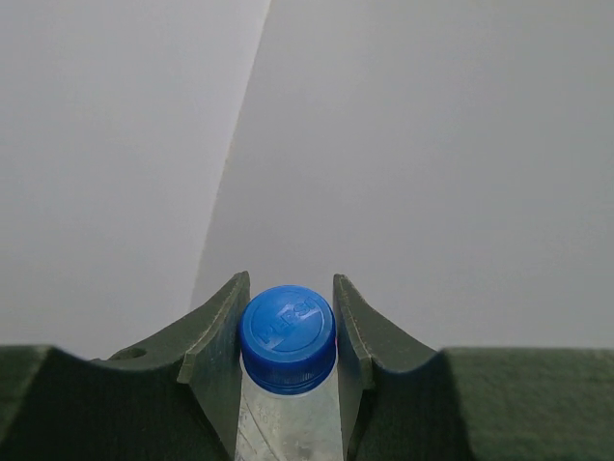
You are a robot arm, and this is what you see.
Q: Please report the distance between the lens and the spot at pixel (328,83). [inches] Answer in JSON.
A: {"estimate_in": 20.3}
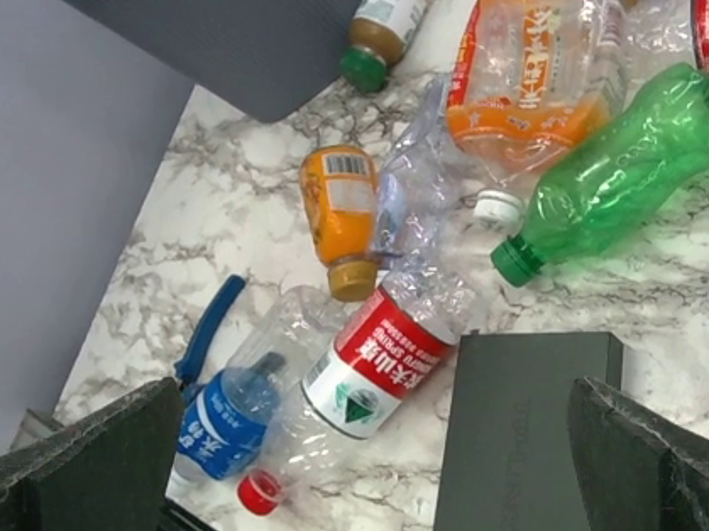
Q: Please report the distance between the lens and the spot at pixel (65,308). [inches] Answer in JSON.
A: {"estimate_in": 32.4}
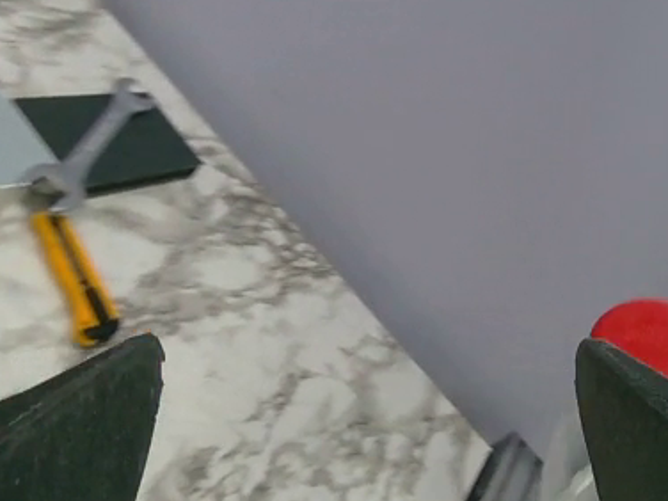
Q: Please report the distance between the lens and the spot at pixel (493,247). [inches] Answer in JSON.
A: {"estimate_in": 29.7}
